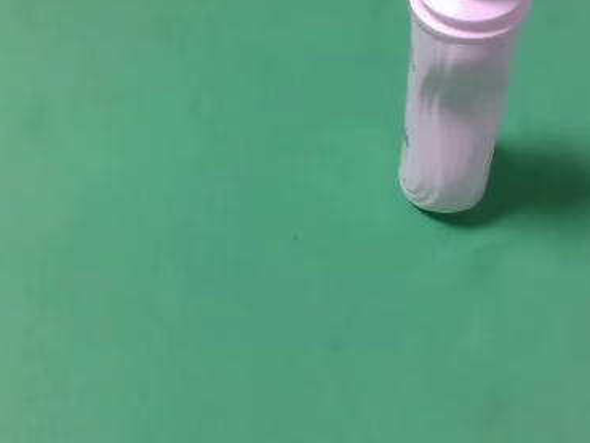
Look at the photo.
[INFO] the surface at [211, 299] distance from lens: 15.3 in
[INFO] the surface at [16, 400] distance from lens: 14.5 in
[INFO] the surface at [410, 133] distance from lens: 14.8 in
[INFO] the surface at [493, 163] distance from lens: 16.6 in
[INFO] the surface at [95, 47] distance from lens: 18.0 in
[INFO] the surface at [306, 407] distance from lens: 14.3 in
